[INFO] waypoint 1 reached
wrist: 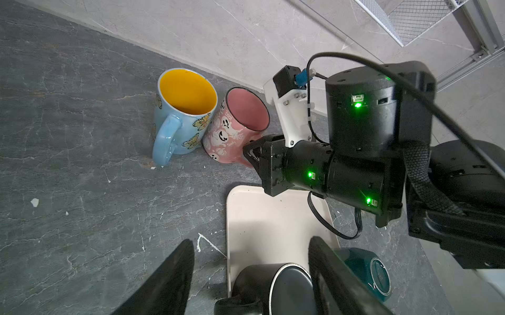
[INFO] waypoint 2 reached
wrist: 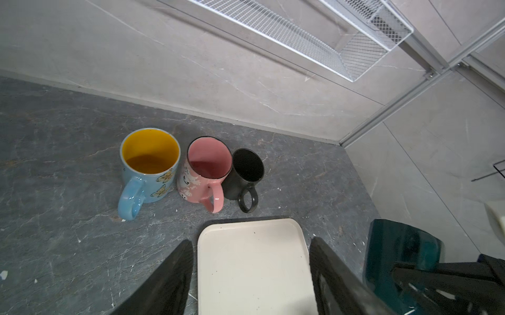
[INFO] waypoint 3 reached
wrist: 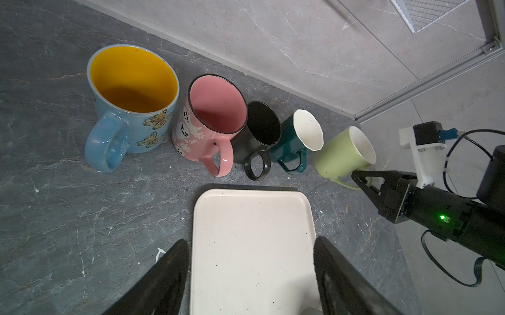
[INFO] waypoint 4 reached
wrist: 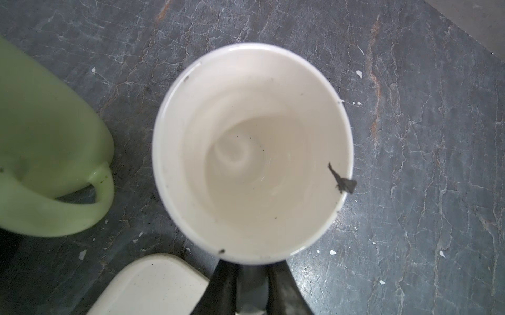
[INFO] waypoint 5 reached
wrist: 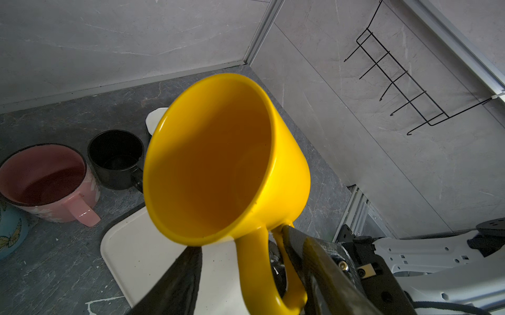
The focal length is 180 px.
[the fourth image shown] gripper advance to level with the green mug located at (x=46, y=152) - 0.6 inches
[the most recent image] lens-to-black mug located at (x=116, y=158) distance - 14.6 inches
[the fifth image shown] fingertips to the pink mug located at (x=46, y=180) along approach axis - 7.1 inches
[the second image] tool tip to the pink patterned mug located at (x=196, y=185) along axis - 7.8 inches
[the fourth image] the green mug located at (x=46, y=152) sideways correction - left 3.9 inches
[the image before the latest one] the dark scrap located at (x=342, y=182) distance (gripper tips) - 2.3 inches
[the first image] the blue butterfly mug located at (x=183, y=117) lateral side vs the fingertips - left
